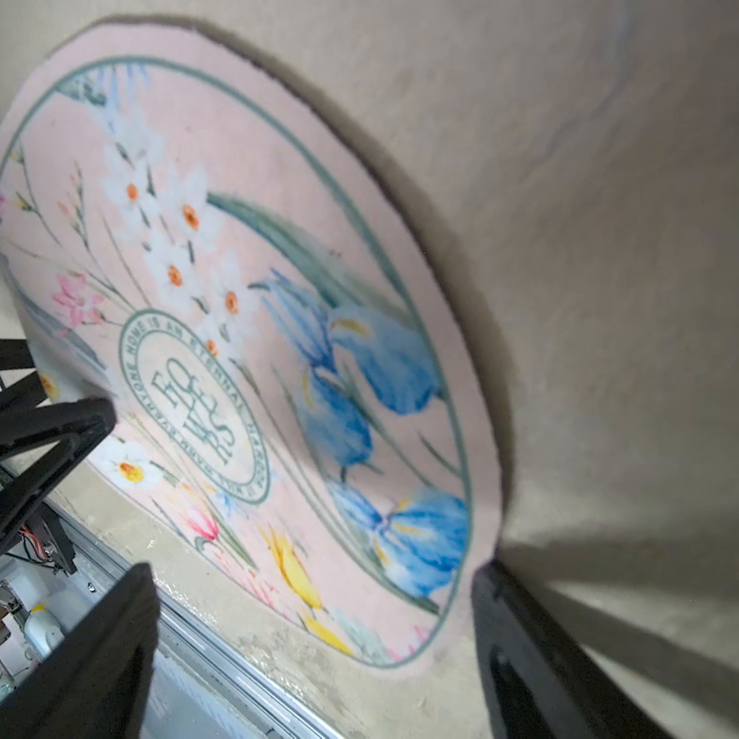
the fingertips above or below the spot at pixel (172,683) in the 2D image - Above
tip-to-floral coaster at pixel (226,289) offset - Left: 2.1 centimetres; up: 5.4 centimetres; forward: 3.1 centimetres
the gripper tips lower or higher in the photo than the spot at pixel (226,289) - Lower
